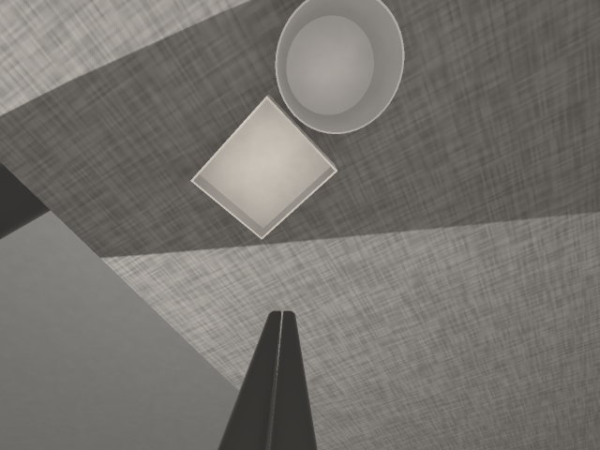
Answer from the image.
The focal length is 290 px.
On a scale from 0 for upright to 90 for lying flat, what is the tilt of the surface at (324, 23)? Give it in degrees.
90
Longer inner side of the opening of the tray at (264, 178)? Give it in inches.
3.9
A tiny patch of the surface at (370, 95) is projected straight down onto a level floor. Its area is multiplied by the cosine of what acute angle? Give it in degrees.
80
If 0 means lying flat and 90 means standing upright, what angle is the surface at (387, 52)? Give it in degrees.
84
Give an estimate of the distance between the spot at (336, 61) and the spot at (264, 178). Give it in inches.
4.7
